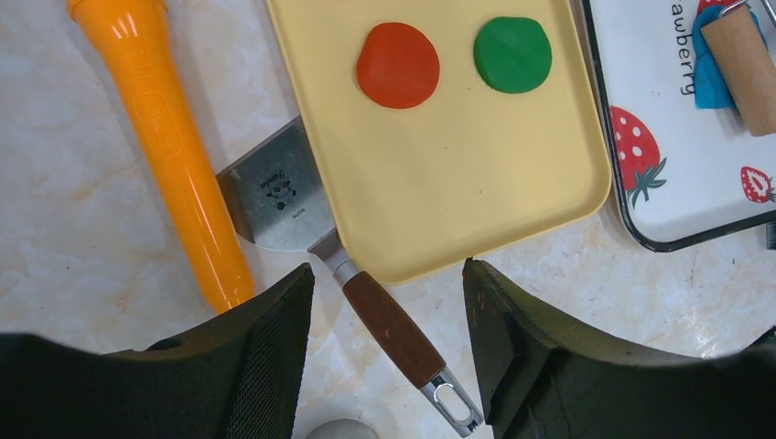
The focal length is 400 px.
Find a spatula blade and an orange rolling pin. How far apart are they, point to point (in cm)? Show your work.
Spatula blade: at (278, 196), depth ≈ 27.1 cm
Orange rolling pin: at (177, 155), depth ≈ 22.8 cm
Offset in the image plane ≈ 5.1 cm
Depth offset = 27.1 - 22.8 = 4.3 cm
Distance = sqrt(offset in the image plane^2 + depth offset^2) = sqrt(5.1^2 + 4.3^2) = 6.7 cm
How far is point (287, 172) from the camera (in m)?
0.272
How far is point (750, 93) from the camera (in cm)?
33.1
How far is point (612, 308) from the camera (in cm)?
33.3
